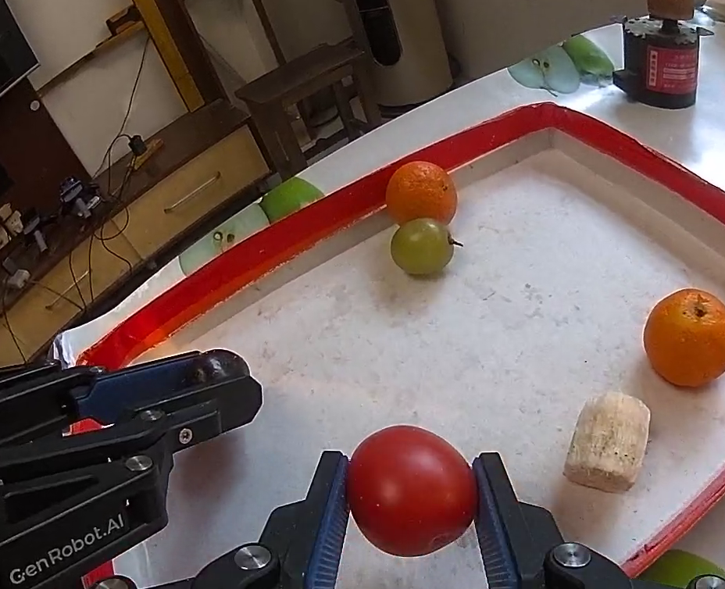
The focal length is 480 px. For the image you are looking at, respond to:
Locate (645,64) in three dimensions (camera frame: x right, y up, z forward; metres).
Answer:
(0.188, 0.165, 0.262)

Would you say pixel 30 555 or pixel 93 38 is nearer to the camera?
pixel 30 555

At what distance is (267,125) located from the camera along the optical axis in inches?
58.89

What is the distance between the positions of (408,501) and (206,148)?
1.670m

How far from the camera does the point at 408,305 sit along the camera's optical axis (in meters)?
0.211

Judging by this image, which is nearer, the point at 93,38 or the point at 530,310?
the point at 530,310

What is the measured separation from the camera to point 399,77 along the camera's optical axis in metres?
1.849

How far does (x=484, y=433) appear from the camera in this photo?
0.523 feet

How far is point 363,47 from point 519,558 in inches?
79.88

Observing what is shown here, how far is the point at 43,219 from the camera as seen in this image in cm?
156.3

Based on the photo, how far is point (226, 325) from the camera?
0.787 ft

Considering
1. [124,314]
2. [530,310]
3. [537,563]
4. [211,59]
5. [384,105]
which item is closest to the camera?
[537,563]

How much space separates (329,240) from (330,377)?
8.1 centimetres

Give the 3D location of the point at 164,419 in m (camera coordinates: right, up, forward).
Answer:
(-0.059, -0.036, 0.130)

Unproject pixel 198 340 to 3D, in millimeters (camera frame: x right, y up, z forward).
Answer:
(-85, -22, 240)

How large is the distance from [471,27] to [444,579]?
2.130 metres

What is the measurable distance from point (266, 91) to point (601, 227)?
138.1 centimetres

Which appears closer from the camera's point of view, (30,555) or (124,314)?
(30,555)

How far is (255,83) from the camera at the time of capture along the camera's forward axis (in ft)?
4.833

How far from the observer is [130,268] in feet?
5.267

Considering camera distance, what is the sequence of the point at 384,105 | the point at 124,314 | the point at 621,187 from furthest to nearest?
the point at 384,105
the point at 124,314
the point at 621,187

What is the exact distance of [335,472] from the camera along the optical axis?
0.105 meters

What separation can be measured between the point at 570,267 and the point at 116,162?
6.615ft
